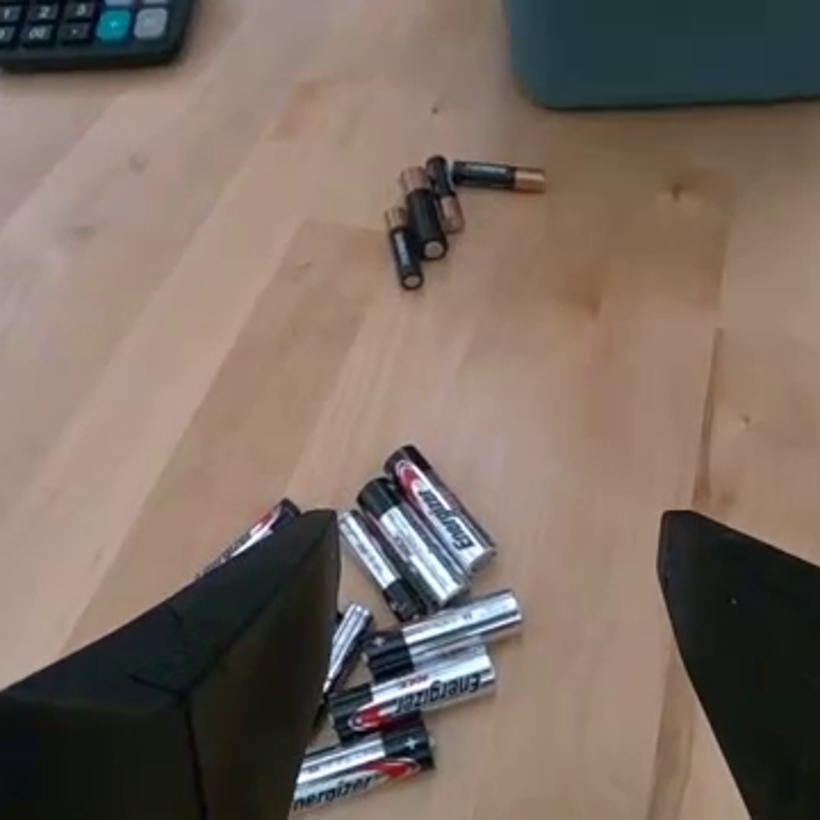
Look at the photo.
- vertical error from the gripper axis to the teal bin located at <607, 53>, wrist view (millimetres): 99 up
- end effector to the small battery located at <374, 704> axial (millimetres): 79
- gripper-frame vertical shift to the small battery located at <374, 704> (millimetres): 98 down
- the teal bin side-to-side offset from the jaws (millimetres): 66 to the right
- sideways move to the small battery located at <374, 704> (millimetres): 31 to the left
- fingertips to the teal bin along approach axis (millimetres): 288
